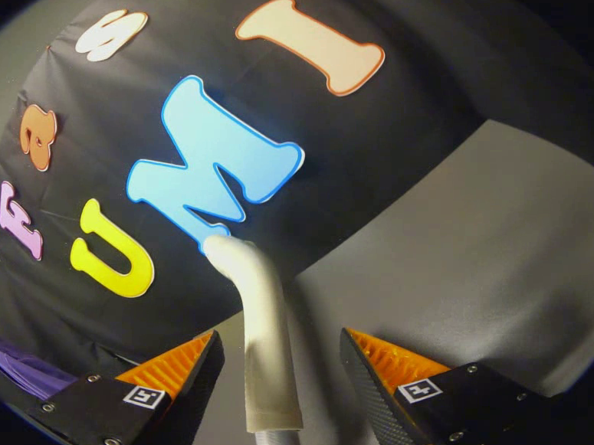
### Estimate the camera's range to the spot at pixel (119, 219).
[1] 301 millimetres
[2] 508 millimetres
2

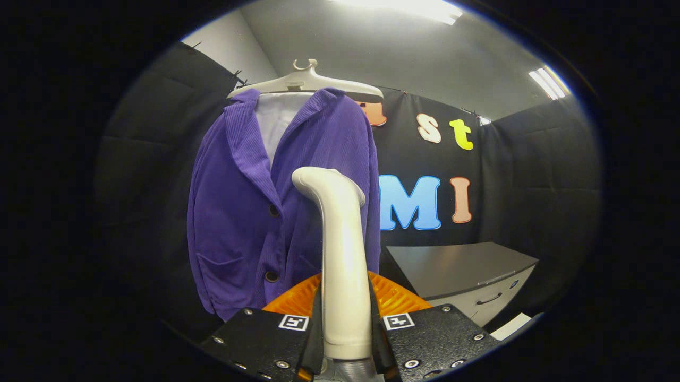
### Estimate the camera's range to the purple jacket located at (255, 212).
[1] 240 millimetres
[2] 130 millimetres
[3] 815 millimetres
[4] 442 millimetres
1

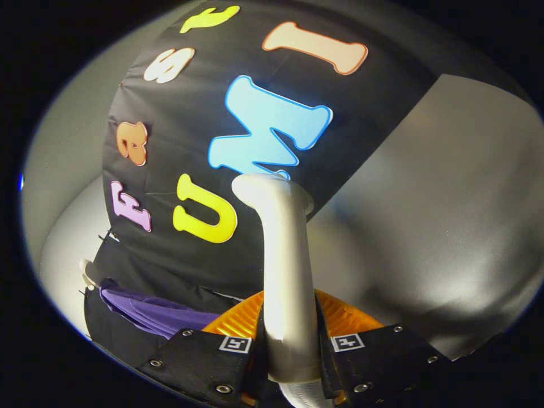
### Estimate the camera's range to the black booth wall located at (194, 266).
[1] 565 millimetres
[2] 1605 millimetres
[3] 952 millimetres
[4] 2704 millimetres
3

